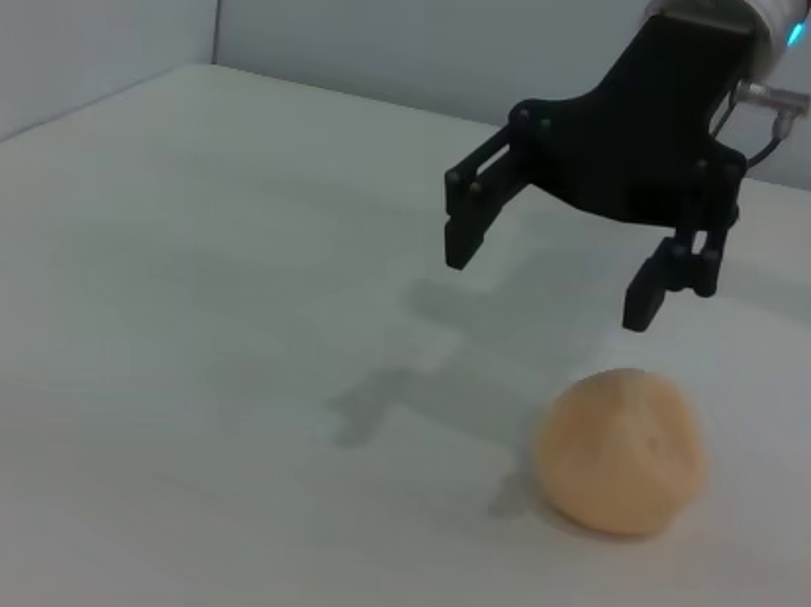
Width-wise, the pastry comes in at 62 millimetres.
